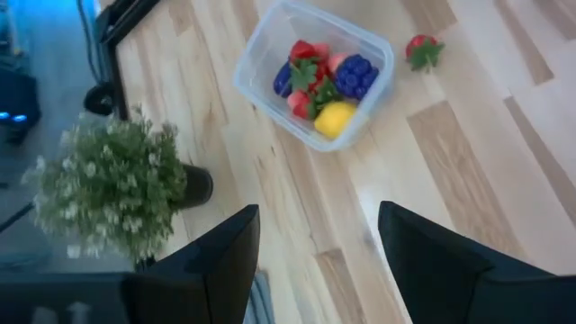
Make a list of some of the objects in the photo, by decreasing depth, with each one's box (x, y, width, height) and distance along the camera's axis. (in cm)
blue cloth: [244, 273, 31, 51]; 40.5 cm
purple grape bunch: [273, 61, 19, 37]; 38.5 cm
red strawberry: [309, 61, 22, 31]; 36.3 cm
red strawberry: [312, 42, 18, 19]; 36.2 cm
red strawberry: [287, 90, 28, 30]; 36.0 cm
clear plastic container: [234, 0, 160, 151]; 35.5 cm
red strawberry: [290, 40, 27, 22]; 35.5 cm
red strawberry: [328, 53, 21, 22]; 35.1 cm
yellow lemon: [314, 102, 42, 38]; 33.6 cm
purple grape bunch: [335, 54, 44, 47]; 32.1 cm
potted plant: [24, 117, 188, 144]; 31.5 cm
red strawberry: [406, 34, 39, 36]; 30.5 cm

